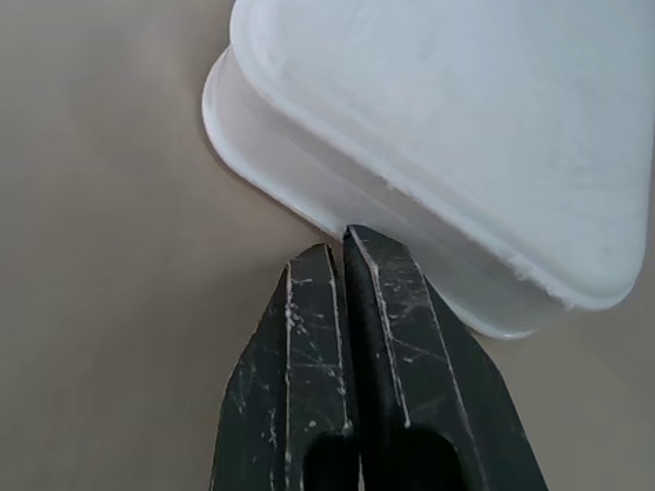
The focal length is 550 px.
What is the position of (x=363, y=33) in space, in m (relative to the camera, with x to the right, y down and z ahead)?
(0.006, -0.036, 0.093)

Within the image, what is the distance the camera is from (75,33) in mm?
99

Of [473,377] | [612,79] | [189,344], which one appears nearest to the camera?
[473,377]

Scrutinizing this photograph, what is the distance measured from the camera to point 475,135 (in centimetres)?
9.9

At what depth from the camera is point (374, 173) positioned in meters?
0.09

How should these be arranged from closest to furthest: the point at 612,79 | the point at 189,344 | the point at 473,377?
the point at 473,377, the point at 189,344, the point at 612,79

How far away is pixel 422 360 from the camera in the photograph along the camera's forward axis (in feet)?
0.21

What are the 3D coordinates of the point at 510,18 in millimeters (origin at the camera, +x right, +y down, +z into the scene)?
(38, -48, 114)

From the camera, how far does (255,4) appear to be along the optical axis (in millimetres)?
85

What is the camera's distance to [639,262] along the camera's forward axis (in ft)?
0.35

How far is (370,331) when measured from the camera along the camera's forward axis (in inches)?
2.79

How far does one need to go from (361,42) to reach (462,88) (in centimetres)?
2.2

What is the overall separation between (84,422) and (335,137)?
0.184ft

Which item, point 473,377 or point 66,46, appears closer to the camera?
point 473,377

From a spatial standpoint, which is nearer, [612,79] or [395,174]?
[395,174]

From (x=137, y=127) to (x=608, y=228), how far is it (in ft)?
0.29

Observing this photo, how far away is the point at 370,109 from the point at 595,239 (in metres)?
0.05

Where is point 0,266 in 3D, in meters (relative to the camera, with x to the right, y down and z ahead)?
(-0.050, 0.003, 0.080)

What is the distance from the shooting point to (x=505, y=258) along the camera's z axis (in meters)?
0.10

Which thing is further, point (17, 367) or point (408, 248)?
point (408, 248)

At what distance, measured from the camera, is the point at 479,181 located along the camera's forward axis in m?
0.10

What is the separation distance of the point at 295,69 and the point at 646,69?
0.09m
